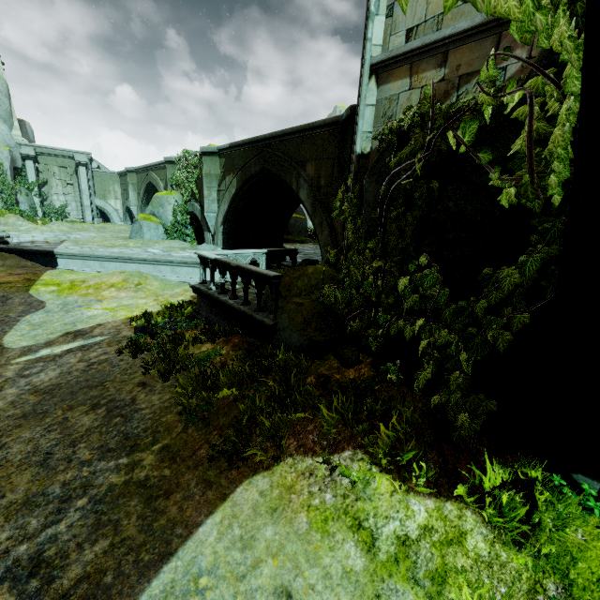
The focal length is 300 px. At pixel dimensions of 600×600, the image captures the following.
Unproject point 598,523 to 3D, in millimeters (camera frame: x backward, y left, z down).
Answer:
(-2936, -2922, 2188)

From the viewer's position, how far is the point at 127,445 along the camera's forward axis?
4.11 metres

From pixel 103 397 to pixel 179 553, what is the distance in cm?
334

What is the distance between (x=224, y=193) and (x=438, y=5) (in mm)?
11442

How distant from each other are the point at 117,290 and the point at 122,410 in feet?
26.6

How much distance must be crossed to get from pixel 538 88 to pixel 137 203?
93.9 ft

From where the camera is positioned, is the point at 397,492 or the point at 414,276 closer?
the point at 397,492

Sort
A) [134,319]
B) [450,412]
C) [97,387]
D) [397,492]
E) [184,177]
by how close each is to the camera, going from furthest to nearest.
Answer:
[184,177] → [134,319] → [97,387] → [450,412] → [397,492]

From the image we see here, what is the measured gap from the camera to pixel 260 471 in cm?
363

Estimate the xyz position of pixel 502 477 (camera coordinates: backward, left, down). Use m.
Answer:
(-3.31, -2.23, 1.96)

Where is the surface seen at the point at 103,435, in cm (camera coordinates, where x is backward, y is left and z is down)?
(-433, 283, 195)

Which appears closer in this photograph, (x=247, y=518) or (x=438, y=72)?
(x=247, y=518)

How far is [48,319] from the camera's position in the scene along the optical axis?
8.90 metres

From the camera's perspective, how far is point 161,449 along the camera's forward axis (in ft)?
13.2

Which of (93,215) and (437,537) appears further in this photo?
(93,215)

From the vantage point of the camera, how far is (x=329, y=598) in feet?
8.45

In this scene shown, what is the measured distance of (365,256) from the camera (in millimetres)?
5152

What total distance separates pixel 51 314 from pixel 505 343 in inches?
455

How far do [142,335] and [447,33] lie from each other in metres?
8.30

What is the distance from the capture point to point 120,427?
4.45 m

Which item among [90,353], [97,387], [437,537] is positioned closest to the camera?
[437,537]

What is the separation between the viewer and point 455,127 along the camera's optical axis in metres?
3.75

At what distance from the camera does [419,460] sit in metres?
3.29
